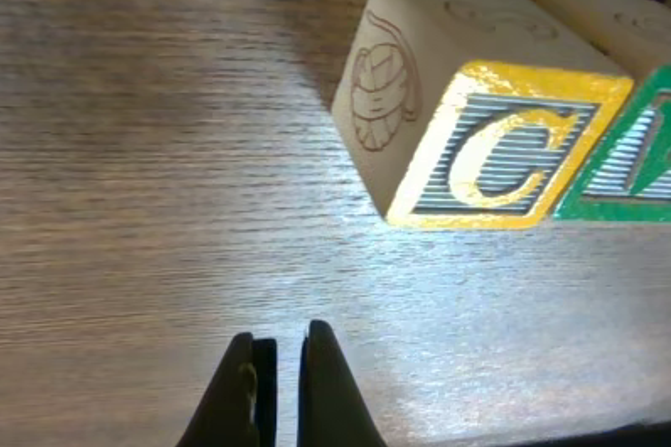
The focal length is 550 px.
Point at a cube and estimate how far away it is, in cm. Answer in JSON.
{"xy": [477, 100], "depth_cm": 7.2}
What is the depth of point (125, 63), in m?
0.092
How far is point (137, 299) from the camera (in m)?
0.130
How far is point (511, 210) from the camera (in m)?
0.087
